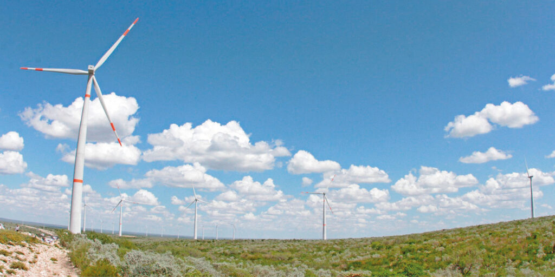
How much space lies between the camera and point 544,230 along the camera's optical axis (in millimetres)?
40250

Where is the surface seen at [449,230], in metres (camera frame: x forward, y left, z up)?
(67.56, -32.74, -17.58)

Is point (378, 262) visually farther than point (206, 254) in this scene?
No

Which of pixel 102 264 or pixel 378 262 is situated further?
pixel 378 262

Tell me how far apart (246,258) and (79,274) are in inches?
1141

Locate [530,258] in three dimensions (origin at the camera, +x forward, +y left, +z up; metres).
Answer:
(29.62, -21.14, -10.02)

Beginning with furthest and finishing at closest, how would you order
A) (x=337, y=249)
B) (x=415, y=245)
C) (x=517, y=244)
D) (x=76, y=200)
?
(x=337, y=249) → (x=415, y=245) → (x=517, y=244) → (x=76, y=200)

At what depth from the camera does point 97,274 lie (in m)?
18.7

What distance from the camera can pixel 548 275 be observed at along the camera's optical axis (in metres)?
24.3

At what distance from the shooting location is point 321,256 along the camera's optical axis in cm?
4891

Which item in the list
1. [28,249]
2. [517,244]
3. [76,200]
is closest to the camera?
[28,249]

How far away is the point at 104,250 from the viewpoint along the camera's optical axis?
1086 inches

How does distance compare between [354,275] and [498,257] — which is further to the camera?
[498,257]

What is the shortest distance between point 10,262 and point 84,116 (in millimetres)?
15175

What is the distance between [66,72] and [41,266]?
72.8 feet

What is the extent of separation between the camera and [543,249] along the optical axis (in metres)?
31.0

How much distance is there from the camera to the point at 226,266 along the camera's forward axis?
3194 centimetres

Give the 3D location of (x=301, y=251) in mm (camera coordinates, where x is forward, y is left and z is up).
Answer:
(56219, -3818, -17977)

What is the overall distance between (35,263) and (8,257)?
1.40 meters

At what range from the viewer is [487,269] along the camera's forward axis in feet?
94.5

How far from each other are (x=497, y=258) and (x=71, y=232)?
3682cm

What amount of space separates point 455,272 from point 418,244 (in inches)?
730

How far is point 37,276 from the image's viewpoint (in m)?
18.6
